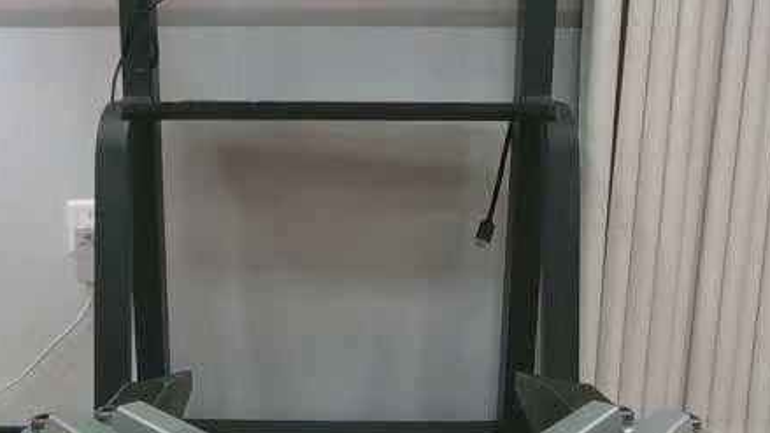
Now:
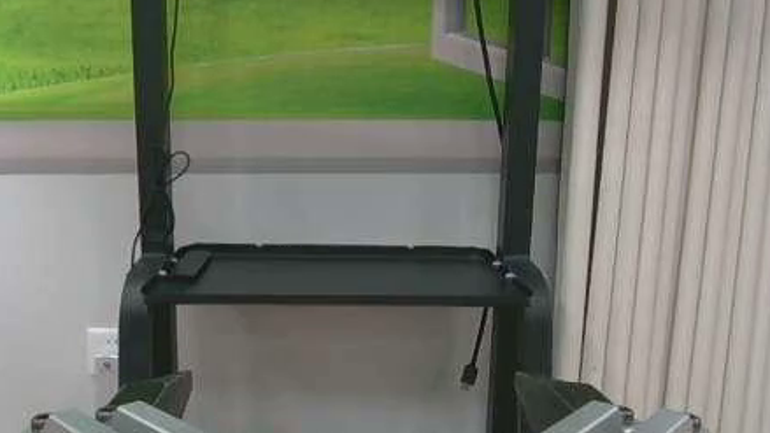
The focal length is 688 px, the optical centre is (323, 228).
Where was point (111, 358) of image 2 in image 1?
[92, 232]
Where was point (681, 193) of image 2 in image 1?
[718, 27]
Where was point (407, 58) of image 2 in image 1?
out of view
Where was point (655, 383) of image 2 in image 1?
[689, 244]
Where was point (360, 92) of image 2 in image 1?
out of view
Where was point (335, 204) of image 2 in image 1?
[337, 61]
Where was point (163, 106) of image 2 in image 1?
out of view
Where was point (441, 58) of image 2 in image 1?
out of view
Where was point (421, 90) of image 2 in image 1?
out of view
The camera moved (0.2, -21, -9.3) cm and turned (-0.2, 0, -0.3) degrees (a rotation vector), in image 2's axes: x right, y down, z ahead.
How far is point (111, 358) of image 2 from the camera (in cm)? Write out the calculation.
Match in image 1: (92, 232)
Lens distortion: small
Corrected for the turn = (92, 232) rotated by (0.2, 0, 0.3) degrees = (92, 228)
Shift in y = 228 - 358 = -130 px
Pixels from centre = 228 - 228 = 0 px
Depth = (focal length × move down - pixels from centre × move ahead) / shift = (688 × (-21) - 0 × (-9.3)) / (-130) = (-14448 - 0) / (-130) = -14448 / (-130) = 111.1 cm
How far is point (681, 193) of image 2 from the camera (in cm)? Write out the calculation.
Match in image 1: (718, 27)
Lens distortion: small
Corrected for the turn = (718, 27) rotated by (0.2, 0, 0.3) degrees = (719, 26)
Shift in y = 26 - 193 = -167 px
Pixels from centre = 26 - 228 = -202 px
Depth = (focal length × move down - pixels from centre × move ahead) / shift = (688 × (-21) - (-202) × (-9.3)) / (-167) = (-14448 - 1878.6) / (-167) = -16326.6 / (-167) = 97.8 cm
